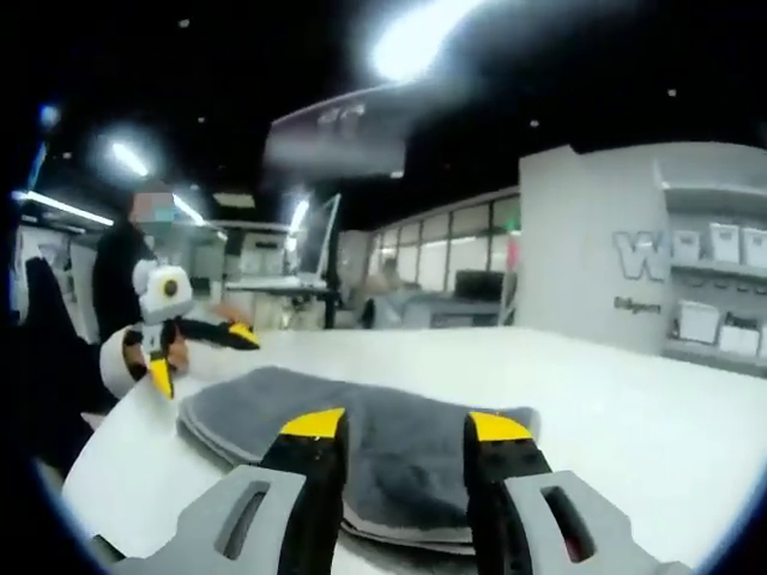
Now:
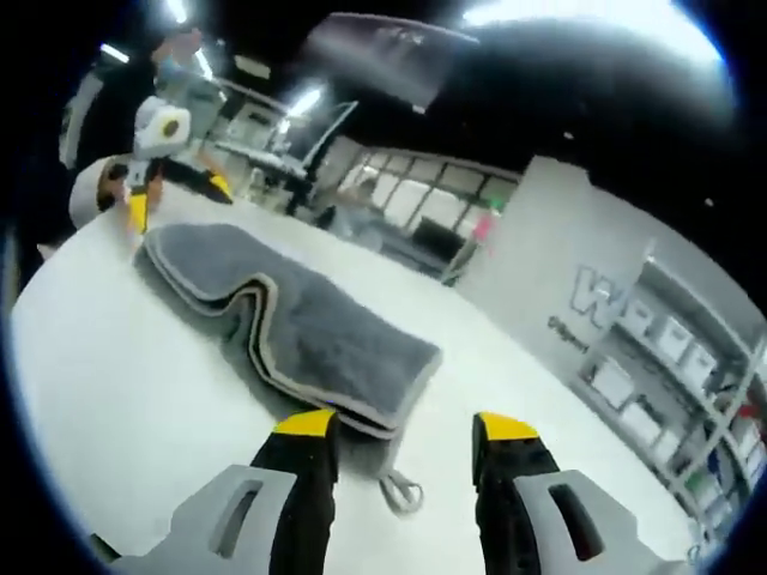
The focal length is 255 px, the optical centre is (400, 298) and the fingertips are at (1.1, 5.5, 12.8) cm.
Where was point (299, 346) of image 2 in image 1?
[378, 484]
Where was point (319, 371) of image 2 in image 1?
[408, 506]
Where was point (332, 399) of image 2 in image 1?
[434, 537]
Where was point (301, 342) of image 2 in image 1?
[379, 477]
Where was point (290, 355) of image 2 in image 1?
[371, 497]
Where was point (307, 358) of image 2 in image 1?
[391, 496]
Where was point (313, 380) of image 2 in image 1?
[404, 518]
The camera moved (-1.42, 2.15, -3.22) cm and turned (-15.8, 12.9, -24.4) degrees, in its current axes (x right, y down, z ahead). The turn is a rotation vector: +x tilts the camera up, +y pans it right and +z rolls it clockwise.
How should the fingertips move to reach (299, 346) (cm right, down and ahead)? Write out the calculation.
Same point in image 1: (378, 484)
Lens distortion: too large to triangulate
Depth ≈ 17.7 cm
Right of the camera ≈ -7.6 cm
Down from the camera ≈ 3.6 cm
Offset = (right, down, depth) − fingertips = (-7.6, 3.6, 17.7) − (1.1, 5.5, 12.8) = (-8.7, -1.9, 4.9) cm
Would the fingertips close on that exact spot? no
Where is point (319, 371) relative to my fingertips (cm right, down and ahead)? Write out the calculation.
Same point in image 1: (408, 506)
Lens distortion: too large to triangulate
Depth ≈ 16.4 cm
Right of the camera ≈ -5.6 cm
Down from the camera ≈ 5.1 cm
Offset = (right, down, depth) − fingertips = (-5.6, 5.1, 16.4) − (1.1, 5.5, 12.8) = (-6.7, -0.4, 3.6) cm
Would the fingertips close on that exact spot? no
